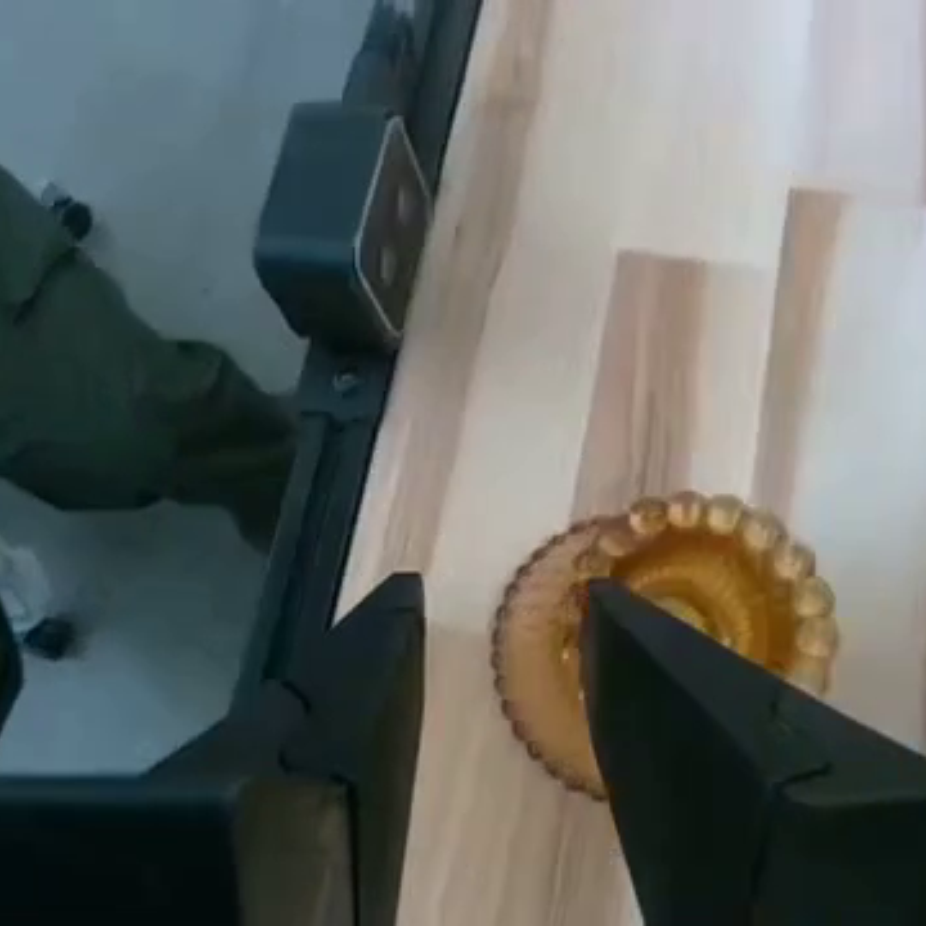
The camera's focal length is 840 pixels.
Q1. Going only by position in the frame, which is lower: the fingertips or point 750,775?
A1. Point 750,775.

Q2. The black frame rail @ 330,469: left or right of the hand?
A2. Left.

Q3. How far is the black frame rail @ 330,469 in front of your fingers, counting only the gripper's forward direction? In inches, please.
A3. About 4.1 in.

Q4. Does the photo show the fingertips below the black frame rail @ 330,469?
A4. Yes.

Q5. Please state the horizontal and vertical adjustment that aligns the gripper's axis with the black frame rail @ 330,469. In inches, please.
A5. Left 1.4 in, down 0.8 in.

